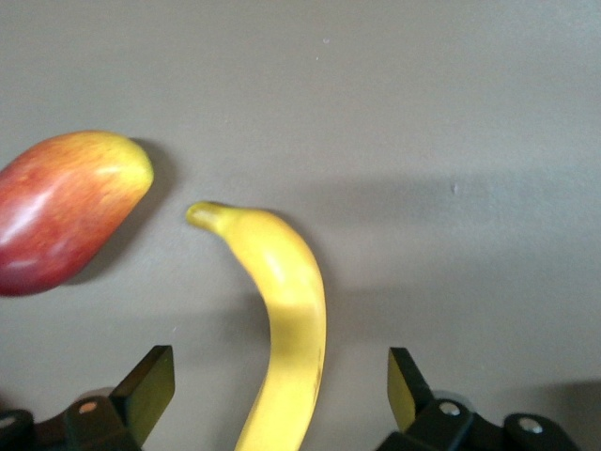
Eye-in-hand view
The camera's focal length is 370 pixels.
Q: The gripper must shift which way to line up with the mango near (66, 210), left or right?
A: left
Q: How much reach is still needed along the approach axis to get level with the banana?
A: around 1.7 inches
